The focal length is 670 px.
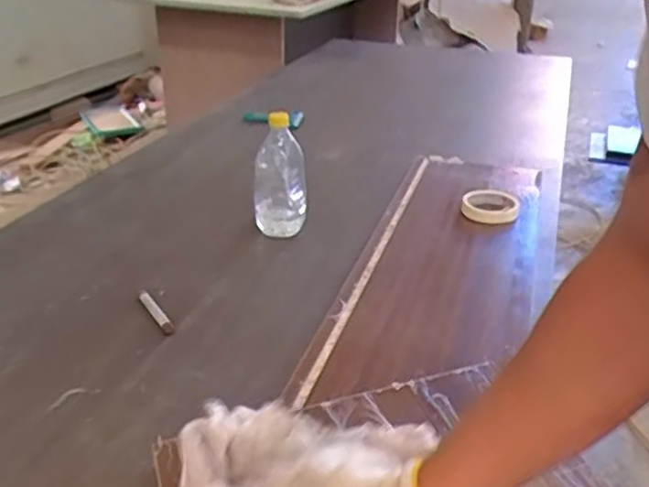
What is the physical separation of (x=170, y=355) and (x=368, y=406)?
0.253 m

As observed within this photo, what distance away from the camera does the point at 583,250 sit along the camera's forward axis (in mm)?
2418

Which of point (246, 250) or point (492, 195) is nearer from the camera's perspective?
point (246, 250)

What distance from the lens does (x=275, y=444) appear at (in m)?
0.587

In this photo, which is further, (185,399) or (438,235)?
(438,235)

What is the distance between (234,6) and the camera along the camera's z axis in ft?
7.193

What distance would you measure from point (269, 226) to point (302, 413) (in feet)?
1.501

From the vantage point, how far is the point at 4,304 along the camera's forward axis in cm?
85.0

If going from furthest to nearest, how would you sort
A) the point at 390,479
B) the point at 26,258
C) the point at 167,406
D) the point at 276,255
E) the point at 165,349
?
1. the point at 276,255
2. the point at 26,258
3. the point at 165,349
4. the point at 167,406
5. the point at 390,479

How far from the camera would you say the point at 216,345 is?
2.690 feet

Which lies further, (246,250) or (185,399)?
(246,250)

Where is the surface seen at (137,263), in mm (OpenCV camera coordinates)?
(-262, 28, 936)

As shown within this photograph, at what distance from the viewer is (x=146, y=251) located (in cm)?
96.3

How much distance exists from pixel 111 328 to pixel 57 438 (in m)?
0.193

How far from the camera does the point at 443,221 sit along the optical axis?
108.9cm

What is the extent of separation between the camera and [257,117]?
1.625 meters

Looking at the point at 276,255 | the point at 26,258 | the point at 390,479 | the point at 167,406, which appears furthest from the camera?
the point at 276,255

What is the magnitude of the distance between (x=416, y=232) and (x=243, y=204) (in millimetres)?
284

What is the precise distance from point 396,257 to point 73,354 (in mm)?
461

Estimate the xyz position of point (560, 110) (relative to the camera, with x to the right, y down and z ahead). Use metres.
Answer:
(0.627, -0.353, 1.770)

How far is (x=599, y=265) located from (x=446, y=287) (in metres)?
0.480

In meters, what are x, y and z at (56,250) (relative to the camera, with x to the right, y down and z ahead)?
(-0.390, 0.010, 0.970)

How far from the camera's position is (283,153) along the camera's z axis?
3.336ft
